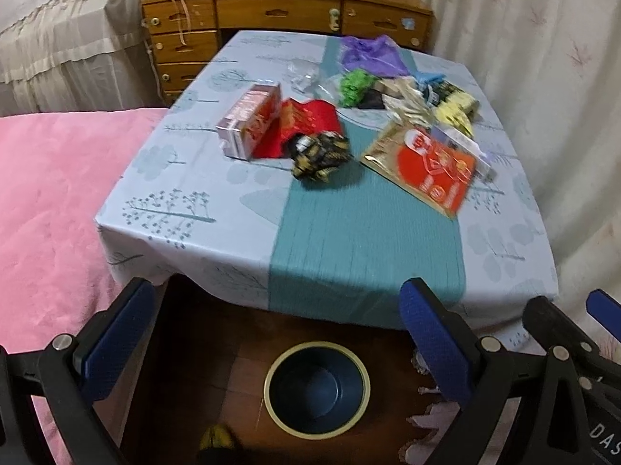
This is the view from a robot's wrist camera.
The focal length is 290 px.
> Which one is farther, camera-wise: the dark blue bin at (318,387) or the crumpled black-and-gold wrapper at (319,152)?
dark blue bin
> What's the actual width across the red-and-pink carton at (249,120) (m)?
0.062
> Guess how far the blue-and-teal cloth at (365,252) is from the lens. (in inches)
12.0
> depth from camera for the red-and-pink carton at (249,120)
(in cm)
37.0
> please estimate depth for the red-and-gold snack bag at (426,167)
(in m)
0.358
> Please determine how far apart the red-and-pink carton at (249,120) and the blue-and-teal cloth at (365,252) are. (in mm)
217
